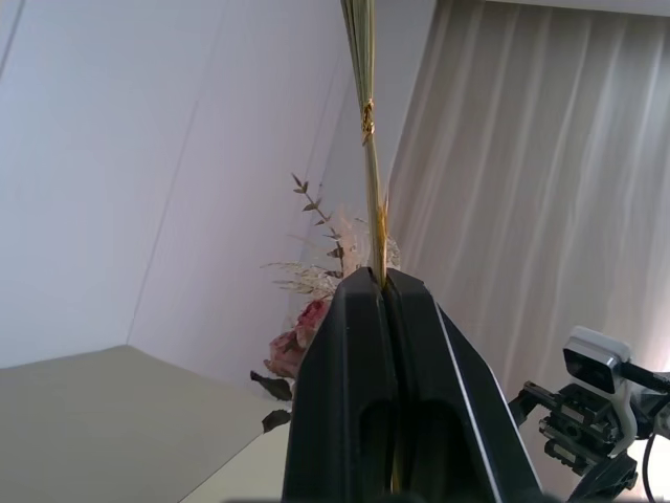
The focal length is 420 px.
Estimate how far from the lens the spot at (x=12, y=140) is. Use cm. Digits only. 56.8
Depth to the spot at (x=203, y=108), please. Use cm. Digits only. 93.2
Would you say the spot at (x=290, y=333) sits under 54 centimeters away from the camera? Write 1 for yes and 0 for no. 1
